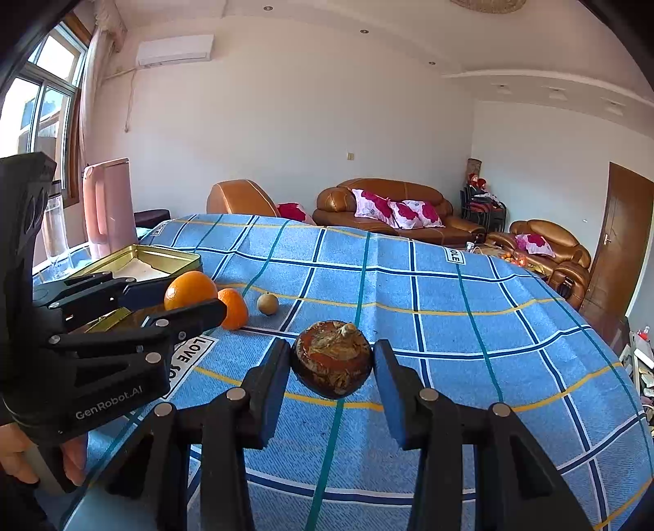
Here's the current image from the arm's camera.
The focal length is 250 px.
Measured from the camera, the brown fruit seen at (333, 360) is 108 millimetres away.
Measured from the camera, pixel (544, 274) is 1527 millimetres away.
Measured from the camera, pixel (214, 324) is 138 millimetres away.
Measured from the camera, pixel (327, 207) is 2585 millimetres away.
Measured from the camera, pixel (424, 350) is 253 millimetres away.
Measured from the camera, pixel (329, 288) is 356 millimetres away.
